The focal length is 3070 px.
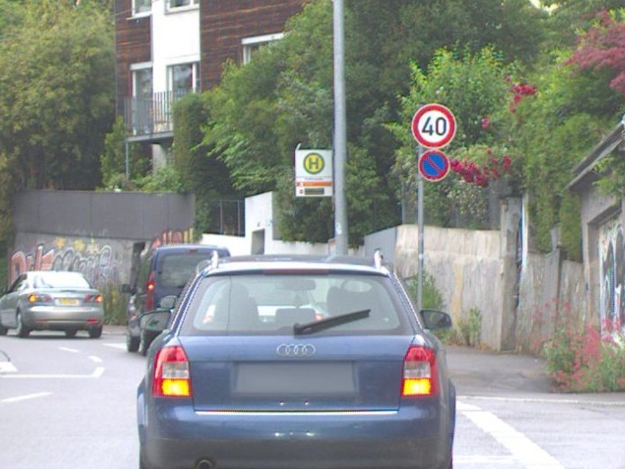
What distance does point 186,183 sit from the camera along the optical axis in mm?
74380

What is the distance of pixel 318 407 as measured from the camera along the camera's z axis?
1564cm

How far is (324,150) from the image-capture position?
60.6m

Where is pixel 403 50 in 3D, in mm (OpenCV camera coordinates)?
(1814, -3621, 60995)

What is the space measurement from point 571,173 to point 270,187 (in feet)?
99.4

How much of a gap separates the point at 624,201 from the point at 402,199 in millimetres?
22803

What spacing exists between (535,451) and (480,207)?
3184cm

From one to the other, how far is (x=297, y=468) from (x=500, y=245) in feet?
115

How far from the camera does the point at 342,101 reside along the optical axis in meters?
60.4

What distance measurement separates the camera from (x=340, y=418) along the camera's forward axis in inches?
615

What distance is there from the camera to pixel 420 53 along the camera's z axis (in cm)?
6030

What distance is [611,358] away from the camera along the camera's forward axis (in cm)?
3368

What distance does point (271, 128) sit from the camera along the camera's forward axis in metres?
69.9

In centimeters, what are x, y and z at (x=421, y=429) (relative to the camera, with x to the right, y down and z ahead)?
(55, 98, 1565)

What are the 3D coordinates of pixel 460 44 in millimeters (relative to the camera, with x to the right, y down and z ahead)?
(2893, -3706, 60260)

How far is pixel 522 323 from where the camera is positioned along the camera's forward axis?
47.9 m
